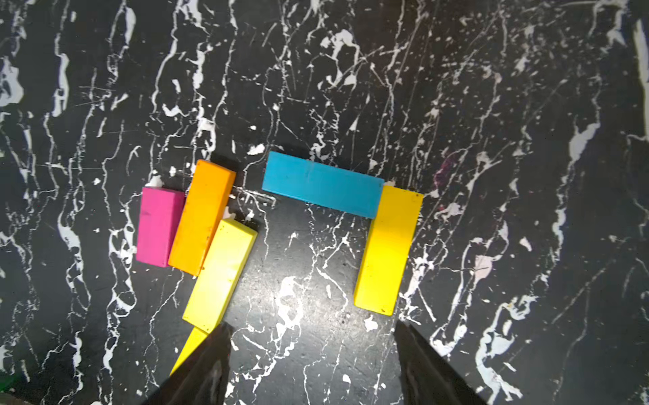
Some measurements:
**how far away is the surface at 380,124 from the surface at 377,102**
1.6 centimeters

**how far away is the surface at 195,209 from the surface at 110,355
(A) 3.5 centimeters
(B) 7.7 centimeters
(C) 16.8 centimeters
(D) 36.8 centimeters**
C

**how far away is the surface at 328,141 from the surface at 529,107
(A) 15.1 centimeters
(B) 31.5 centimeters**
A

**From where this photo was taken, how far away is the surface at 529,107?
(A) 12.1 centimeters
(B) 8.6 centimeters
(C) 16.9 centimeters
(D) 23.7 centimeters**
C

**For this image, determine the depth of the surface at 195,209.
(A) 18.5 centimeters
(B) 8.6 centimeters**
A

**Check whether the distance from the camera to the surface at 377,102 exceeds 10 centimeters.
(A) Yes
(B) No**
A

